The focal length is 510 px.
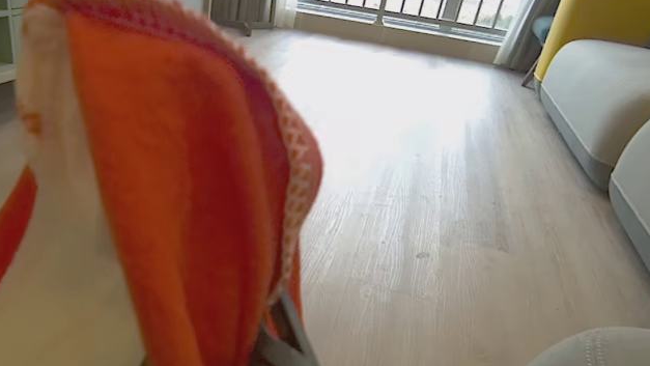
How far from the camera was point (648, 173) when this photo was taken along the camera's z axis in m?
1.390

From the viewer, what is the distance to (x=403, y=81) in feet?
9.205

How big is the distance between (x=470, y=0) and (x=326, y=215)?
3.123m

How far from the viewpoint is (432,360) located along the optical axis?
0.921 meters

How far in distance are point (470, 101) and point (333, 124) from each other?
92.5 centimetres

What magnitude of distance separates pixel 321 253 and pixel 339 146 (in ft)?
2.258

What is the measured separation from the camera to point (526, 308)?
1115mm

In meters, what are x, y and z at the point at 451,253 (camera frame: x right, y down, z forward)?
(0.286, 0.165, 1.266)

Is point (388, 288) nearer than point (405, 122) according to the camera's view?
Yes

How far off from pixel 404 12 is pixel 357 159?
2.603m

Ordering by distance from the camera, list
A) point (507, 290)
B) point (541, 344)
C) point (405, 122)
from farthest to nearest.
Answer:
point (405, 122) → point (507, 290) → point (541, 344)

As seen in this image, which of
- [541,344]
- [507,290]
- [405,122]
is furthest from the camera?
[405,122]

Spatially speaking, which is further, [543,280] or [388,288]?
[543,280]

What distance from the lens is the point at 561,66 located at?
2.456 meters

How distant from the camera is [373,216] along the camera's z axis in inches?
53.69

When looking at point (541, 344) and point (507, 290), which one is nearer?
point (541, 344)

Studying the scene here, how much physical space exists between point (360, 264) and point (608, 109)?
106.2 centimetres

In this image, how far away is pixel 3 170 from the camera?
1.217 m

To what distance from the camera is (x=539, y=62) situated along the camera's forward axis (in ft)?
9.564

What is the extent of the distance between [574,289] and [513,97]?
173.7cm

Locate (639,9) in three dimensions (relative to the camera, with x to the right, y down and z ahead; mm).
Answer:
(1382, -772, 2570)

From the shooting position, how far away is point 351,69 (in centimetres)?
287.3

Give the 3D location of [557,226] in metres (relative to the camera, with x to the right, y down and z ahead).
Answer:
(0.605, 0.118, 1.497)
